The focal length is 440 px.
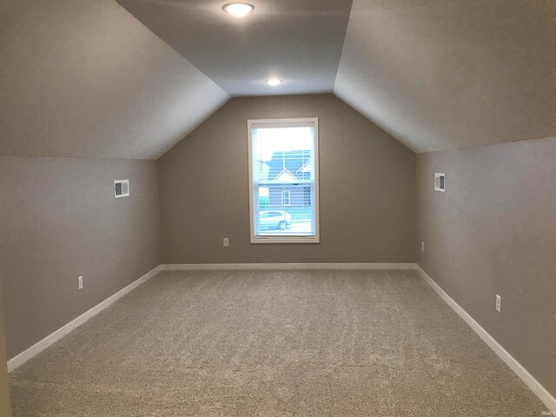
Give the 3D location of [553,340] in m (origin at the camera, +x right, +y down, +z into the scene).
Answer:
(1.45, 0.69, 2.29)

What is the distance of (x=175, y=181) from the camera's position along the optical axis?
566cm

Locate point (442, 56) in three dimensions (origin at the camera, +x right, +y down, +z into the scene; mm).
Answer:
(875, -810, 2318)

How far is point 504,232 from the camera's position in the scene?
2891 millimetres

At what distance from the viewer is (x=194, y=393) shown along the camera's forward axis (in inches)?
102

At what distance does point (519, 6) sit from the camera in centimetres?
152

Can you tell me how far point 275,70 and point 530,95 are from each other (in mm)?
2440

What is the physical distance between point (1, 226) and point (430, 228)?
3969 millimetres

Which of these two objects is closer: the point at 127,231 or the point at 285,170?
the point at 127,231

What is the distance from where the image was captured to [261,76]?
4.21 meters

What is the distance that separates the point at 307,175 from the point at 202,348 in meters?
2.93

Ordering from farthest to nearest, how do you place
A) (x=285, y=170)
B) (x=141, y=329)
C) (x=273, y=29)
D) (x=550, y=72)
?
(x=285, y=170) > (x=141, y=329) > (x=273, y=29) > (x=550, y=72)

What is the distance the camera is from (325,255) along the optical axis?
18.4 feet

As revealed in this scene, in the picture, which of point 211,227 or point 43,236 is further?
point 211,227

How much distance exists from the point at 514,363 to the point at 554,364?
19.1 inches

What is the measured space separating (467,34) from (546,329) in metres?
1.62

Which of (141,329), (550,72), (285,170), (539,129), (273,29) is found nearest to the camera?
(550,72)

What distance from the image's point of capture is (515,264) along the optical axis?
9.00 feet

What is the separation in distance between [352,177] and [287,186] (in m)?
0.84

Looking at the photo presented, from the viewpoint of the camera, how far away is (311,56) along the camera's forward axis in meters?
3.53

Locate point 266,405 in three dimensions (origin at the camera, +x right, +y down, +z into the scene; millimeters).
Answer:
(-66, 1108, 2457)

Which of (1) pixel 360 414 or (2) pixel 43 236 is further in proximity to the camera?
(2) pixel 43 236

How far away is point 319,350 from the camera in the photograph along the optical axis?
10.3 feet
